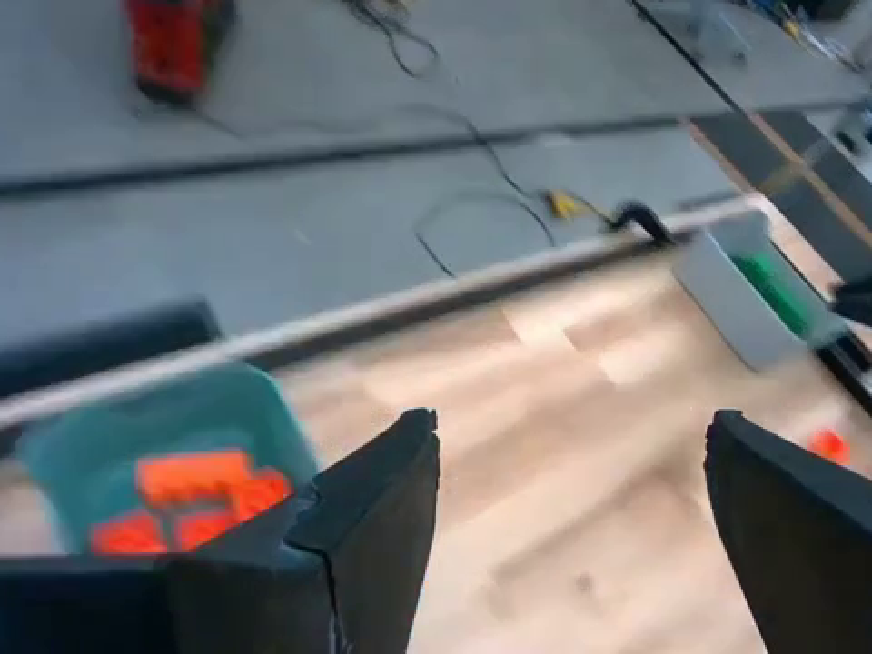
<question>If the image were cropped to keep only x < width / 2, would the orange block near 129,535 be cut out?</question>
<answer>No.</answer>
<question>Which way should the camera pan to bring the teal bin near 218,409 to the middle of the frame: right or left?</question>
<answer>Left.</answer>
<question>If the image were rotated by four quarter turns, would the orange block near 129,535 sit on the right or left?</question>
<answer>Left.</answer>
